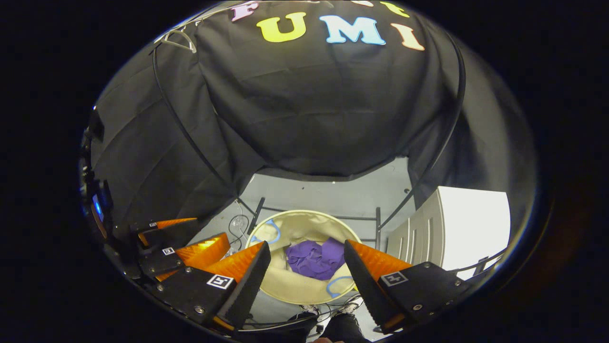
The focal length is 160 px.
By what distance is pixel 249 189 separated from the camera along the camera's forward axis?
65.23 inches

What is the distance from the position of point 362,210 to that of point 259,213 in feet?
3.203

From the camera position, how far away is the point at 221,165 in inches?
47.07

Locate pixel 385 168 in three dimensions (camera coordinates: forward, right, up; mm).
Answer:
(1242, 735, 38)

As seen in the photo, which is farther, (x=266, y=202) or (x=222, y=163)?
(x=266, y=202)

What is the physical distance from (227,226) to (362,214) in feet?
4.213

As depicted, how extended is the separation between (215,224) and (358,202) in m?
1.448

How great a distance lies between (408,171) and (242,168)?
155.2 centimetres

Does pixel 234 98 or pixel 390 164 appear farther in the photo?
pixel 390 164

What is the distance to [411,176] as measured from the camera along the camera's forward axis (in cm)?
103.1

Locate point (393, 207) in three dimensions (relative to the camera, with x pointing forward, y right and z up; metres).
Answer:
(1.037, 0.709, -0.319)

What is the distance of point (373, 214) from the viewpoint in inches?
42.65

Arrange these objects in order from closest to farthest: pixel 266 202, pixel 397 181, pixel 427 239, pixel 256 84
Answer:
pixel 427 239 → pixel 256 84 → pixel 397 181 → pixel 266 202

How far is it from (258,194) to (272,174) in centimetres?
29.2

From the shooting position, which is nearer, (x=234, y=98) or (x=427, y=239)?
(x=427, y=239)

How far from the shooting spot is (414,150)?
98.1cm

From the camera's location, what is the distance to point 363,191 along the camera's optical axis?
4.036 feet

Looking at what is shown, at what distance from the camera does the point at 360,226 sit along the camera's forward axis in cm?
106.7

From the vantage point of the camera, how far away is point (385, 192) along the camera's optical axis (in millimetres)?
1136

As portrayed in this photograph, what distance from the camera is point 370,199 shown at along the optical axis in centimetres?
116.5

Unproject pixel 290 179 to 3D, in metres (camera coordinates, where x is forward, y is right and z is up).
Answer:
(1.597, -0.148, -0.091)

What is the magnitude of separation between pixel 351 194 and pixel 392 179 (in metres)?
0.400

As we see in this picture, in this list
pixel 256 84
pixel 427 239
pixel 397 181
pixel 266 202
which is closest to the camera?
pixel 427 239
